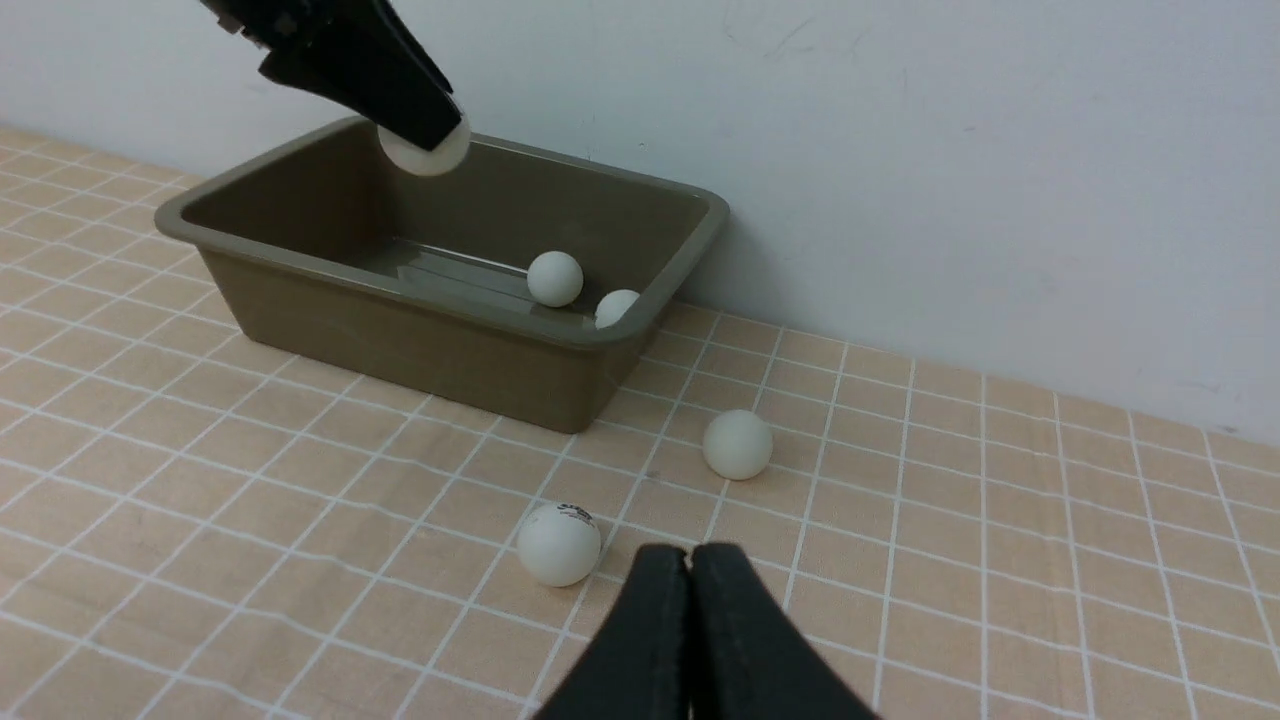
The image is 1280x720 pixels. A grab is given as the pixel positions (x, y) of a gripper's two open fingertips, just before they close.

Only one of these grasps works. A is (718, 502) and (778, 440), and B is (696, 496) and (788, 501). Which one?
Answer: A

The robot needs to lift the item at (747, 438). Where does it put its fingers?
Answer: [[695, 441], [773, 482]]

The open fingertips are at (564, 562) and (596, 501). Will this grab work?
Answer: No

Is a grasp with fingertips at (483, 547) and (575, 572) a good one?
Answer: No

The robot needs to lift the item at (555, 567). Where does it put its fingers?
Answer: [[498, 566], [617, 561]]

